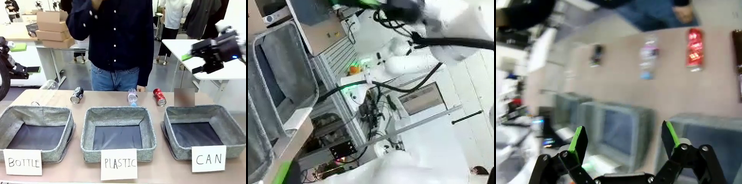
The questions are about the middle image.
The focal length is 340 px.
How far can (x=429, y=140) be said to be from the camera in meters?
2.059

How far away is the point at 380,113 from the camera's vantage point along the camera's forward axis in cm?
222.3

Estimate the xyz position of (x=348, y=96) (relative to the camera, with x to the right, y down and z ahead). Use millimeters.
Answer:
(-126, 27, 1934)

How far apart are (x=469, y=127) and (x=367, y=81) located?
5.942 ft

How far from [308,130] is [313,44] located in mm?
957

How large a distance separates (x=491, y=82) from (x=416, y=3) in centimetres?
279.0

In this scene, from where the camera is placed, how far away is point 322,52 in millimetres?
1941

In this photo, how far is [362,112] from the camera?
2123 millimetres

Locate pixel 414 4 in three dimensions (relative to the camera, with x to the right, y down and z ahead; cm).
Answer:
(9.1, -18.2, 69.1)

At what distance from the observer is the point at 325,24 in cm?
219.7

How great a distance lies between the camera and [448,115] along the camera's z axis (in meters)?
2.128

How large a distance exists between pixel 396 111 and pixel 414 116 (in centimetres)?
17.1

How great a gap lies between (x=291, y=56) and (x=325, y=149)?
1.312 meters

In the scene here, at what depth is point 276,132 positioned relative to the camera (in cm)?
68.6

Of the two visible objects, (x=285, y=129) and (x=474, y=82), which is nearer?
(x=285, y=129)

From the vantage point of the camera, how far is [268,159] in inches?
23.56

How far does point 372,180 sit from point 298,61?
1.228 feet

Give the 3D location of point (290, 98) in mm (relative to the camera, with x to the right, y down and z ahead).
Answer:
(-223, 18, 930)

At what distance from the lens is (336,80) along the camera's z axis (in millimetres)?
1968
